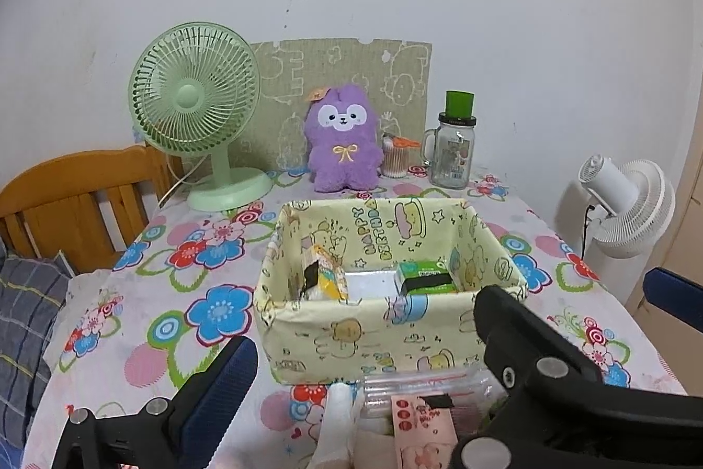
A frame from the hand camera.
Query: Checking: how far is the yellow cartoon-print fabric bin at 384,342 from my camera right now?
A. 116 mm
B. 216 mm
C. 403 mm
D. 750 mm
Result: B.
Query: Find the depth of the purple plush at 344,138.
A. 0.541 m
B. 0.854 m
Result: A.
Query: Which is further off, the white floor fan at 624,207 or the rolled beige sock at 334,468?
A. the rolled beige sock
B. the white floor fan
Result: B.
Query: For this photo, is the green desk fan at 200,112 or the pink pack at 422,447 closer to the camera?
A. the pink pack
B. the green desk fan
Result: A.
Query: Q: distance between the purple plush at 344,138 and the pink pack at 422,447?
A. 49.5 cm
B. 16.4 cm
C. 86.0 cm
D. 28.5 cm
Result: A.
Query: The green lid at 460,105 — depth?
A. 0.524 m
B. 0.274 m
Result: A.
